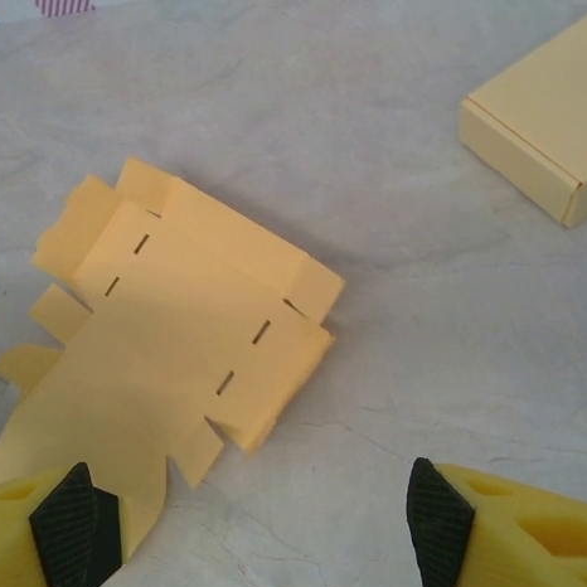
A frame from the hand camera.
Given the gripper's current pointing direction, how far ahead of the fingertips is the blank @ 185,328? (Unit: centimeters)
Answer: 27.2 centimeters.
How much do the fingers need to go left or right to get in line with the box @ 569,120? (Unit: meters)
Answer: 0.205 meters right.
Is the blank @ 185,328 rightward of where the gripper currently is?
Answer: No.
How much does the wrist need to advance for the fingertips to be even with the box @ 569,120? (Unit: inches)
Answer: 10.4 inches.
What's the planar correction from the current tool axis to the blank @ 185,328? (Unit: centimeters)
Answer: 4.7 centimeters left; 11.6 centimeters down.
